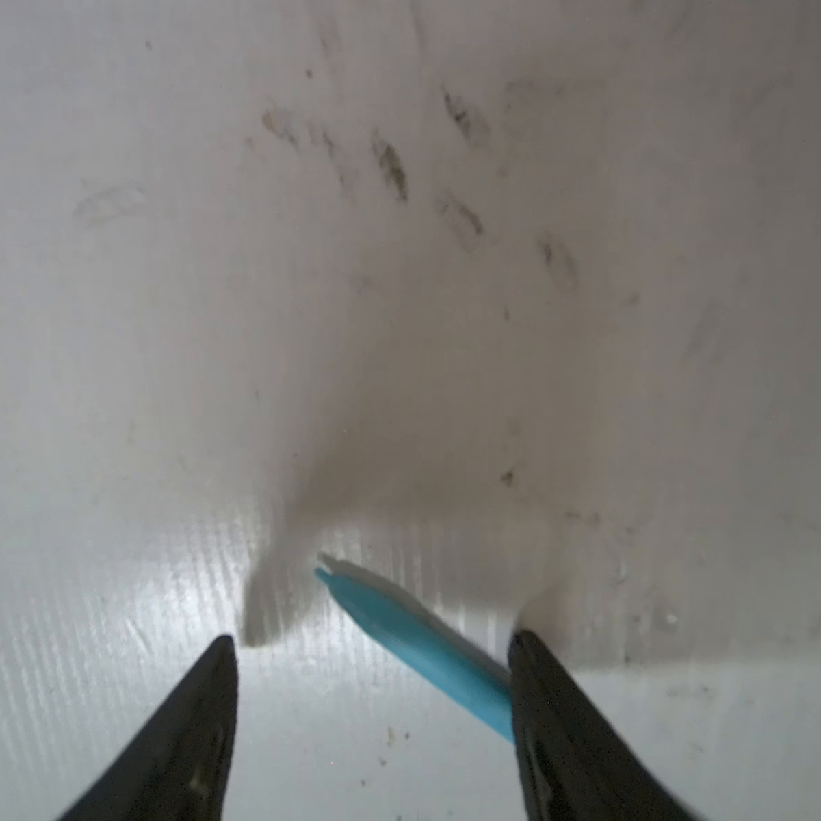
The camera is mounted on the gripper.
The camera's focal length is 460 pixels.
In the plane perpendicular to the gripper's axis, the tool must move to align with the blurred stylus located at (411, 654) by 0.010 metres right and 0.004 metres up.
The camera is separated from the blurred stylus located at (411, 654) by 0.093 metres.
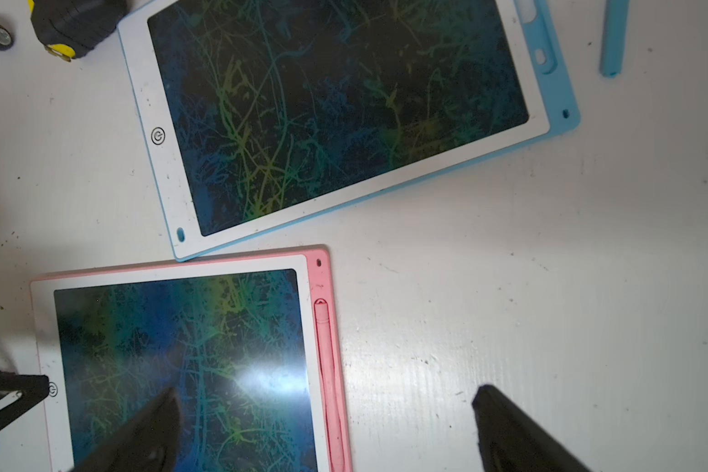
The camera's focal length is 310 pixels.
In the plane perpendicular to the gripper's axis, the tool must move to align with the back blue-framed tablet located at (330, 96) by 0.006 metres right and 0.073 metres up.
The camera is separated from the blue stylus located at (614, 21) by 0.168 metres.
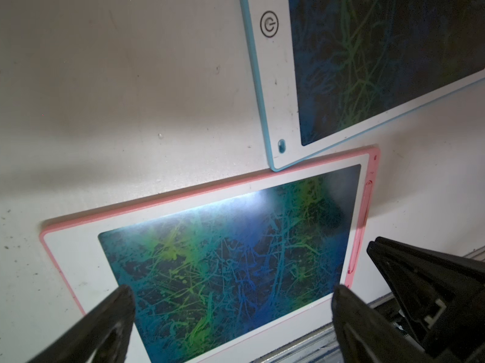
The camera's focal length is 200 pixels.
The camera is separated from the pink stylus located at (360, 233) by 0.247 metres.
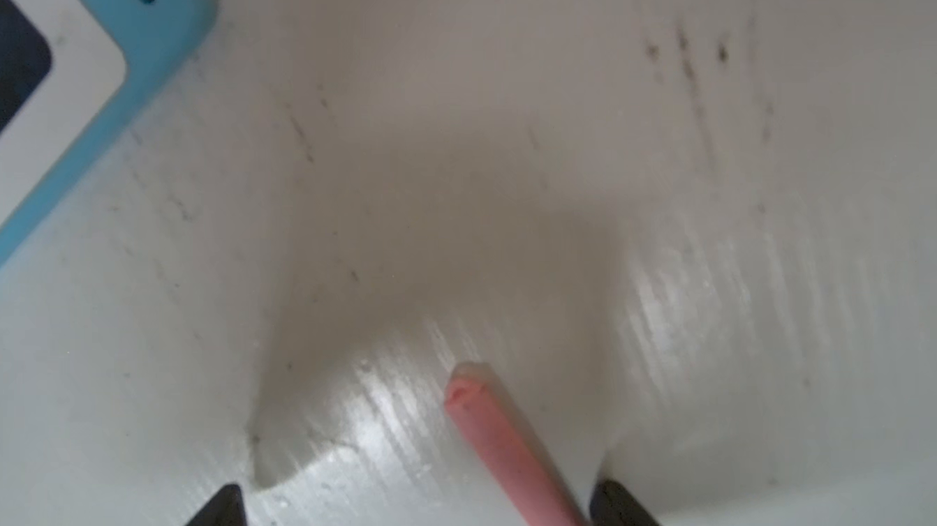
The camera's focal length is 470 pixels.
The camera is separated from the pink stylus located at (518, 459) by 0.093 metres.
